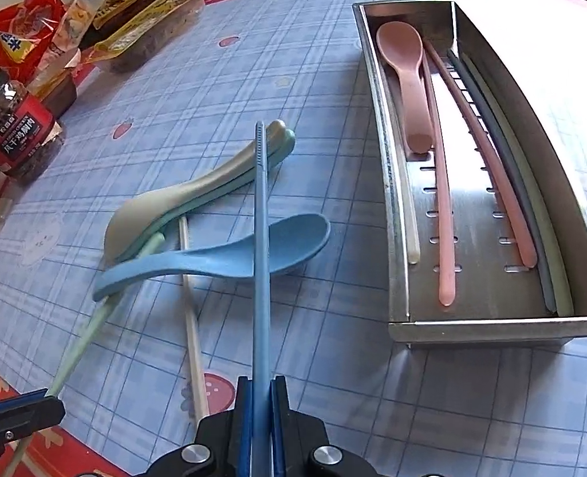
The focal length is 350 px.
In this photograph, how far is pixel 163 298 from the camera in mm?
198

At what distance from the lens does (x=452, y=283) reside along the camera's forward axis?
0.151m

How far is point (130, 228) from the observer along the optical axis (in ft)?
0.688

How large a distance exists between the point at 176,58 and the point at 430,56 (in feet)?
0.986

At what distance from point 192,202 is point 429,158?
0.496 ft

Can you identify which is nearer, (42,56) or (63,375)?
(63,375)

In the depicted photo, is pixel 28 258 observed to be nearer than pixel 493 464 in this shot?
No

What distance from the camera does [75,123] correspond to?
396mm

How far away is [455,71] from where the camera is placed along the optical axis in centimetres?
23.9

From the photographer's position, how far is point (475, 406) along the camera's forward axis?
0.410ft

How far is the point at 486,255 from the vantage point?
159 mm

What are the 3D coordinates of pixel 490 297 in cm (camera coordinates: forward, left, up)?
(14.8, -9.4, -2.4)

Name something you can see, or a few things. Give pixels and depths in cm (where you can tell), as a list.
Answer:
- blue chopstick (259, 235)
- dark-lidded jar (10, 129): 29.9 cm
- steel tray (498, 329): 10.3 cm
- pink spoon (405, 69): 22.6 cm

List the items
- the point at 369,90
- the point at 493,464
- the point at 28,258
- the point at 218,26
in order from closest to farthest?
the point at 493,464
the point at 369,90
the point at 28,258
the point at 218,26

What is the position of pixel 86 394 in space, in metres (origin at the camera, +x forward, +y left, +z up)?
(0.177, 0.129, -0.094)

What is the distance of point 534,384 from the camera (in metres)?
0.121

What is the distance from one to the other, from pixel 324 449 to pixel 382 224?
5.17 inches

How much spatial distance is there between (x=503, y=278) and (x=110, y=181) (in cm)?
30.5
